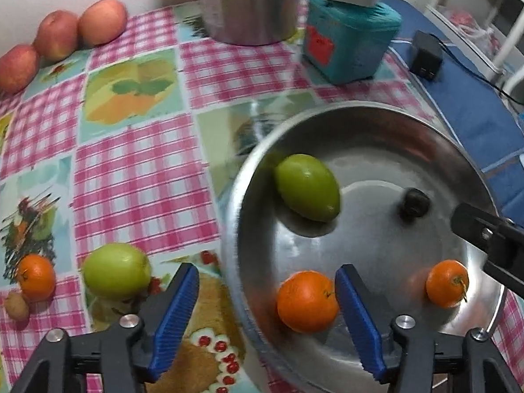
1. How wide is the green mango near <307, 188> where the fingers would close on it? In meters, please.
0.039 m
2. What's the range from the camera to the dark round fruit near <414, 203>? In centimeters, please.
19.1 cm
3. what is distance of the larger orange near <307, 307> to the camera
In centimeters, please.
14.4 cm
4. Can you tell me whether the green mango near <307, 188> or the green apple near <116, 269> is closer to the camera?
The green apple
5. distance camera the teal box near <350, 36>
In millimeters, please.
204 mm
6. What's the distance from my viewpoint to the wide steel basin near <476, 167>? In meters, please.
0.192 m
